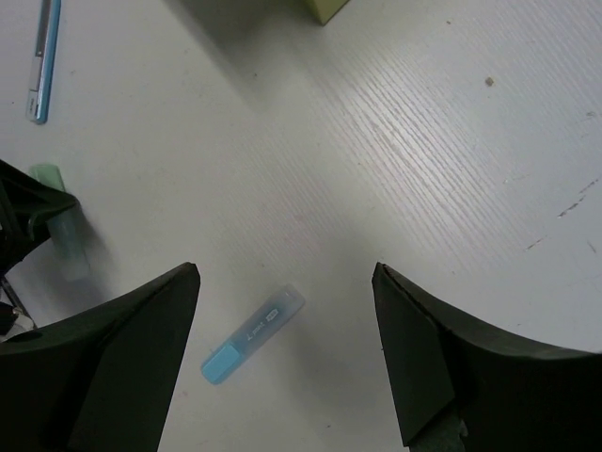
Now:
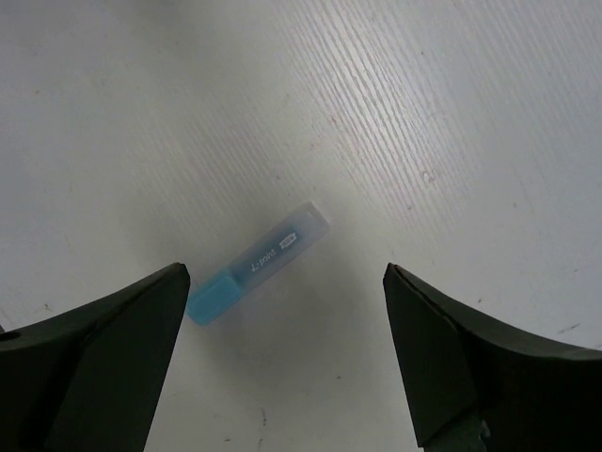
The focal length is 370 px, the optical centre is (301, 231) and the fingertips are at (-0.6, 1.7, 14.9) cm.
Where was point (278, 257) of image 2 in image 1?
[267, 328]
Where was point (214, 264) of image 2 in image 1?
[222, 335]
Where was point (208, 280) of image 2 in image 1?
[217, 348]
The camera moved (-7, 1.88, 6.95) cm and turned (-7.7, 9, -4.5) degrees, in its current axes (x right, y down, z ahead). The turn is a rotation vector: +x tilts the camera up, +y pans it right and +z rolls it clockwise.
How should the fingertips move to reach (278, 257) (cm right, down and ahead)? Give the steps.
Match in image 1: (267, 328)
Lens distortion: small
Without the rotation = (267, 328) rotated by (7.7, -9, 4.5) degrees = (203, 273)
Disparity in x = 203 - 278 = -75 px
Pixels from centre = 203 - 301 = -98 px
Depth = (focal length * move right - pixels from centre * move ahead) / disparity = (370 * (-7) - (-98) * 6.95) / (-75) = (-2590 - (-681.1)) / (-75) = -1908.9 / (-75) = 25.5 cm
Right of the camera = (x - centre x) * depth / focal length = (278 - 301) * 25.5 / 370 = -1.6 cm
Down from the camera = (y - centre y) * depth / focal length = (257 - 231) * 25.5 / 370 = 1.8 cm
From the fingertips = (right, down, depth) - fingertips = (-1.6, 1.8, 25.5) - (-0.6, 1.7, 14.9) = (-1.0, 0.1, 10.6) cm
Between the fingers? no
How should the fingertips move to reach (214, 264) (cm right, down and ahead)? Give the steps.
Match in image 1: (222, 335)
Lens distortion: small
Without the rotation = (222, 335) rotated by (7.7, -9, 4.5) degrees = (155, 278)
Disparity in x = 155 - 214 = -59 px
Pixels from centre = 155 - 301 = -146 px
Depth = (focal length * move right - pixels from centre * move ahead) / disparity = (370 * (-7) - (-146) * 6.95) / (-59) = (-2590 - (-1014.7)) / (-59) = -1575.3 / (-59) = 26.7 cm
Right of the camera = (x - centre x) * depth / focal length = (214 - 301) * 26.7 / 370 = -6.3 cm
Down from the camera = (y - centre y) * depth / focal length = (264 - 231) * 26.7 / 370 = 2.4 cm
From the fingertips = (right, down, depth) - fingertips = (-6.3, 2.4, 26.7) - (-0.6, 1.7, 14.9) = (-5.7, 0.7, 11.8) cm
Between the fingers? no
